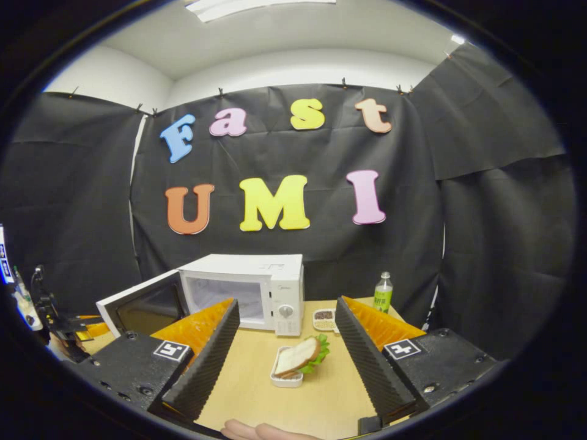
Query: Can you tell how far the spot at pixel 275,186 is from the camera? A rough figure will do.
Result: 38in
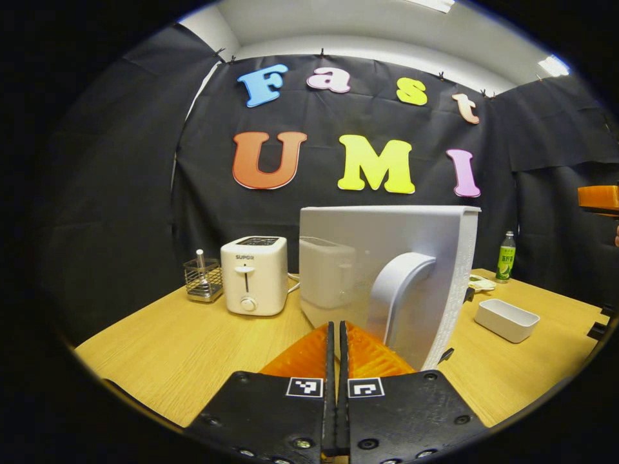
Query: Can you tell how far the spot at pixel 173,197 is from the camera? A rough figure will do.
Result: 29in
